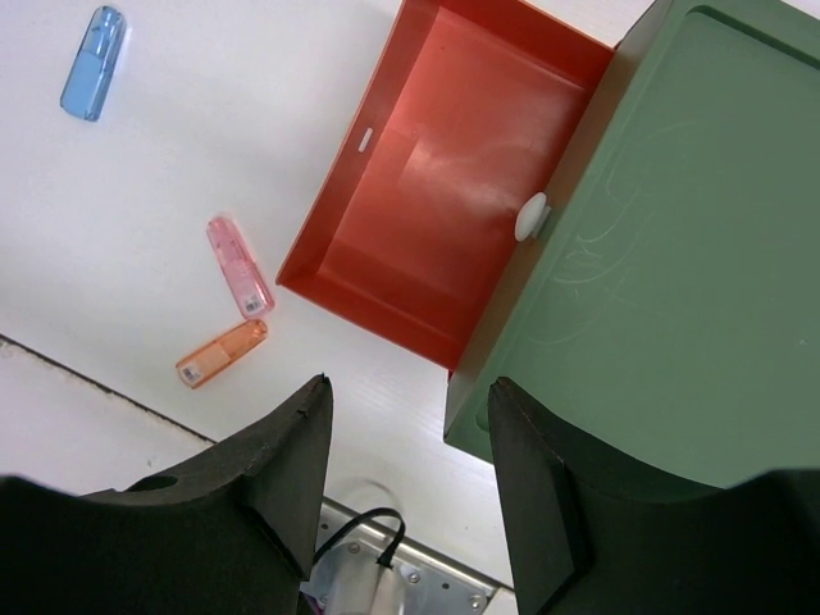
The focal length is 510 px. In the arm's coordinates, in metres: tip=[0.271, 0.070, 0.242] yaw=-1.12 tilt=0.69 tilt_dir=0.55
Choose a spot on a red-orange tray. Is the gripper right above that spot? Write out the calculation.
Red-orange tray: at (482, 86)
Spot straight below the gripper: (434, 299)
Gap right in the image ≈ 0.029 m
Gap up in the image ≈ 0.131 m
Image right, in the arm's axes = (cos(yaw), sin(yaw)) = (cos(-1.12), sin(-1.12)) = (0.436, -0.900)
Image up, in the arm's axes = (-sin(yaw), cos(yaw)) = (0.900, 0.436)
Move = gap right × image right + gap up × image up = 0.029 × (0.436, -0.900) + 0.131 × (0.900, 0.436) = (0.131, 0.031) m
Target = tip + move = (0.271, 0.070) + (0.131, 0.031) = (0.402, 0.101) m
Length of the move = √(0.131² + 0.031²) = 0.135 m
Lined up (within 0.02 m)? 0.135 ≥ 0.02, so no
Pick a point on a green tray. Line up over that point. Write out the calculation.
Green tray: at (661, 326)
Spot straight below the gripper: (434, 299)
Gap right in the image ≈ 0.088 m
Gap up in the image ≈ 0.011 m, after correcting for the viewing angle (in raw pixels, the point is below the landing spot)
Image right, in the arm's axes = (cos(yaw), sin(yaw)) = (cos(-1.12), sin(-1.12)) = (0.436, -0.900)
Image up, in the arm's axes = (-sin(yaw), cos(yaw)) = (0.900, 0.436)
Move = gap right × image right + gap up × image up = 0.088 × (0.436, -0.900) + 0.011 × (0.900, 0.436) = (0.048, -0.074) m
Target = tip + move = (0.271, 0.070) + (0.048, -0.074) = (0.319, -0.004) m
Length of the move = √(0.048² + (-0.074)²) = 0.088 m
Already lined up (within 0.02 m)? 0.088 ≥ 0.02, so no
